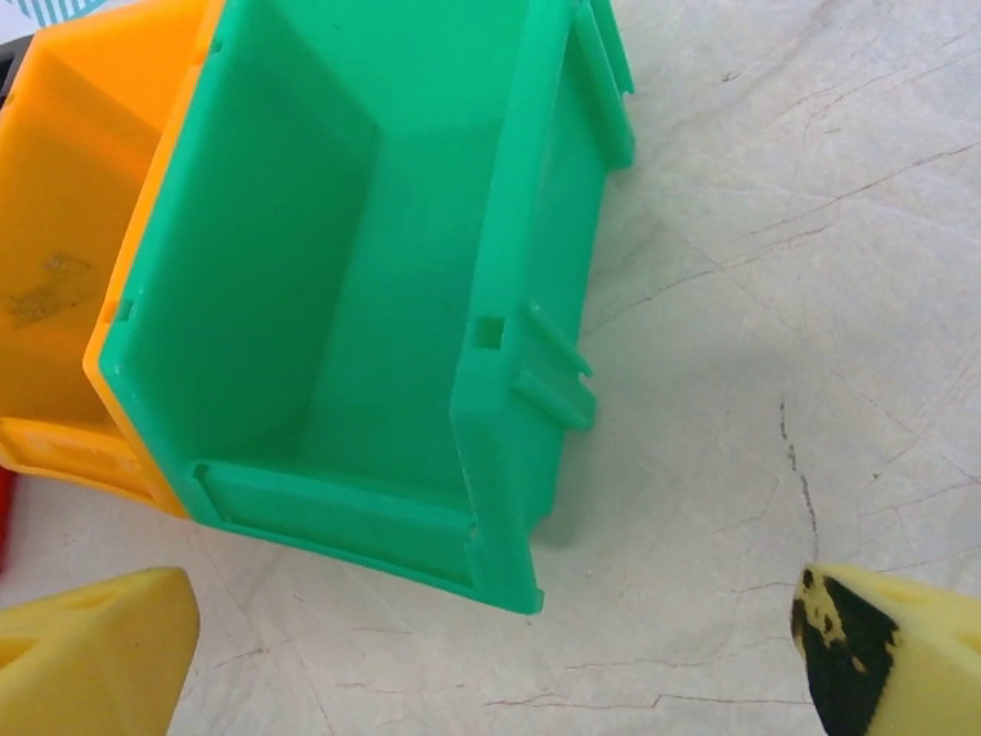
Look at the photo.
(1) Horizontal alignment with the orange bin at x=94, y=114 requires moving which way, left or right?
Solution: left
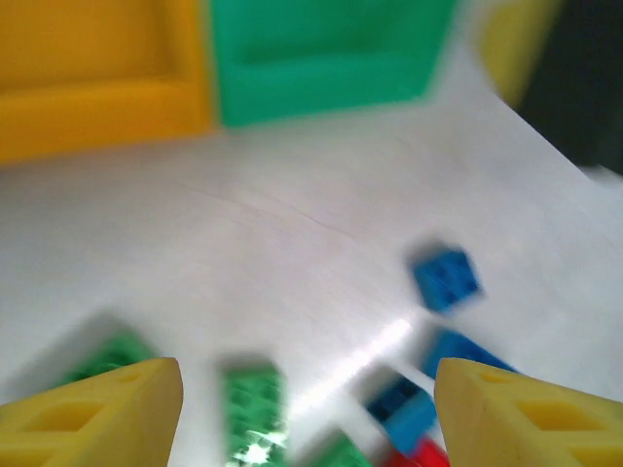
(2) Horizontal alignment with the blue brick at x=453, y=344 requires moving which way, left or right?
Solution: right
